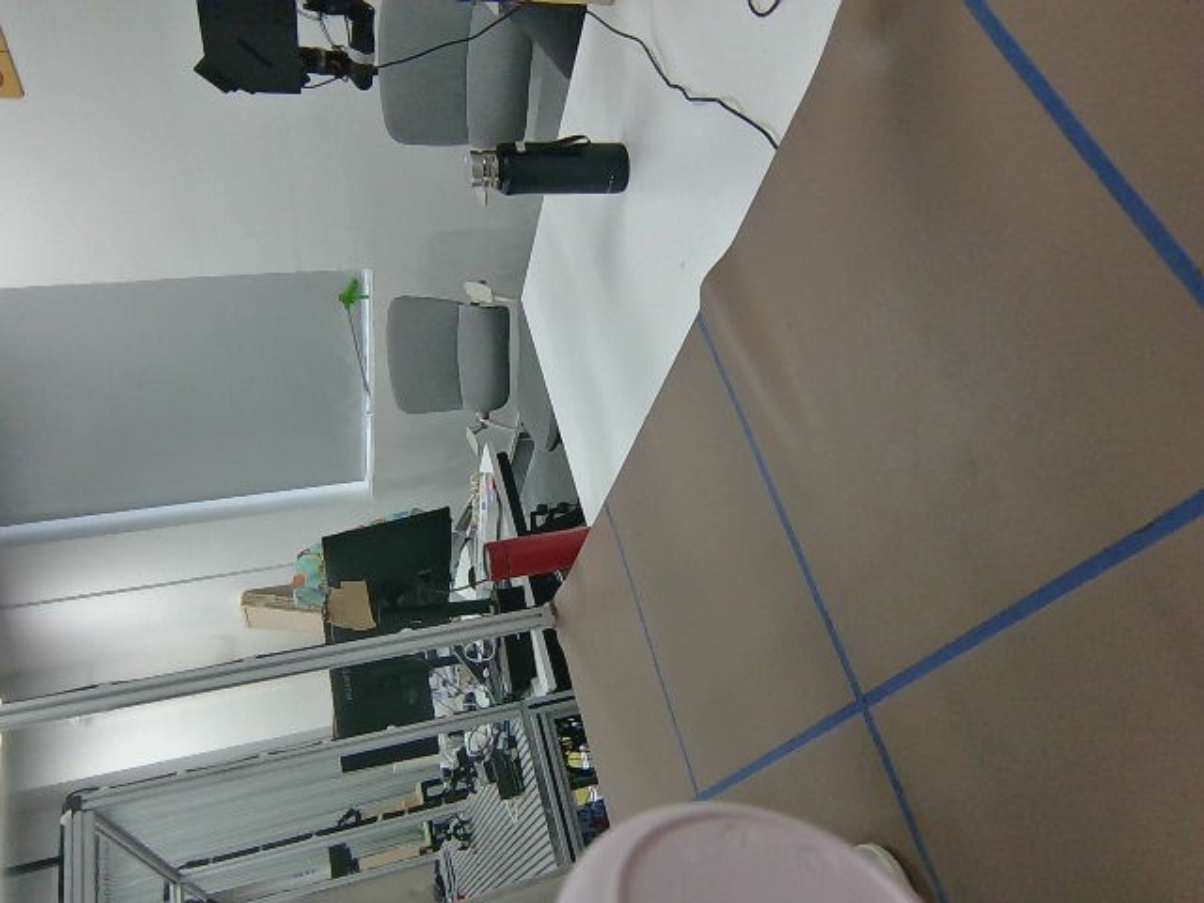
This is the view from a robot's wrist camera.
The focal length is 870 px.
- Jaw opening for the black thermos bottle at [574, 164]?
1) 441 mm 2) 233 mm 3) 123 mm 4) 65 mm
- 4)
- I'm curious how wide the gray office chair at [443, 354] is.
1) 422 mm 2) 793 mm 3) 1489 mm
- 1)
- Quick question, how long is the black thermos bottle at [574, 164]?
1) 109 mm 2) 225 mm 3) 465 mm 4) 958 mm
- 2)
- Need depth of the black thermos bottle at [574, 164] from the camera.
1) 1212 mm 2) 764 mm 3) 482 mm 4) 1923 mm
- 1)
